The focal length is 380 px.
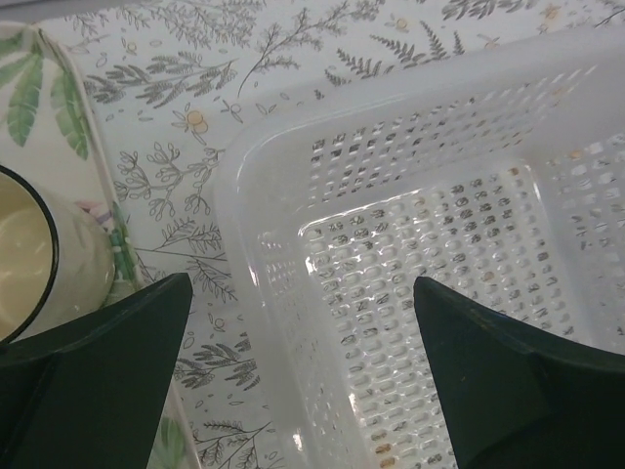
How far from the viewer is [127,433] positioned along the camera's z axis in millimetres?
98

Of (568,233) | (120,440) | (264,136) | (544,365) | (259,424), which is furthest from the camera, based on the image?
(568,233)

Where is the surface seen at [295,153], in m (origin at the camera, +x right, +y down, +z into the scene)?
(-0.004, -0.039, 0.179)

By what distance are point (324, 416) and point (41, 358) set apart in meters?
0.22

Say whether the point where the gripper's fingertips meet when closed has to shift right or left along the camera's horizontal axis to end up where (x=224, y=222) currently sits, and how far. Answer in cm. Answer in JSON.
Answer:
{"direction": "left", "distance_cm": 3.2}

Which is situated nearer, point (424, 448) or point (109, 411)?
point (109, 411)

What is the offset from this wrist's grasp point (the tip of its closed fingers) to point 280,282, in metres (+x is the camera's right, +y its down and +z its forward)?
(-0.013, 0.008, 0.078)

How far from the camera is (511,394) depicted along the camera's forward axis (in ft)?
0.26

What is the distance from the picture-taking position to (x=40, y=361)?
0.07 meters

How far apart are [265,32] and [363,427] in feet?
0.95

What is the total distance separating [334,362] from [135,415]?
0.18 m

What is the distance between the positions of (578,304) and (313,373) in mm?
207

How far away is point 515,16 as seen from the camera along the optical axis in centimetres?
30.6

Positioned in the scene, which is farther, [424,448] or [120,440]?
[424,448]

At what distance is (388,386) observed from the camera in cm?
26.4

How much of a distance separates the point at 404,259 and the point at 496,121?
4.19 inches

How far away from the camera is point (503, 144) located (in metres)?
0.27

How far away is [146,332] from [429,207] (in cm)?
22.4

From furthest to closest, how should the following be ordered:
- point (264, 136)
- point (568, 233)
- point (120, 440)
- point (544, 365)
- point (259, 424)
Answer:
1. point (568, 233)
2. point (259, 424)
3. point (264, 136)
4. point (120, 440)
5. point (544, 365)

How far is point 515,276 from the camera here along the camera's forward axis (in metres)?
0.28

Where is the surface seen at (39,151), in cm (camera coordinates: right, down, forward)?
(-17.5, -5.7, 25.0)

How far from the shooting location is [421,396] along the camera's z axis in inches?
10.48

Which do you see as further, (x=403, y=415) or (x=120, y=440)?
(x=403, y=415)

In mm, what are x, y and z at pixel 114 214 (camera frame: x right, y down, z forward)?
(-125, -16, 250)

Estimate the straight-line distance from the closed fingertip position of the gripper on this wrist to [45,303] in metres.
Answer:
0.11

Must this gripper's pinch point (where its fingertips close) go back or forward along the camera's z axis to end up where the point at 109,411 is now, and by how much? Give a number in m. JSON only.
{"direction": "back", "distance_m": 0.060}

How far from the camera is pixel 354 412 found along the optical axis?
260mm
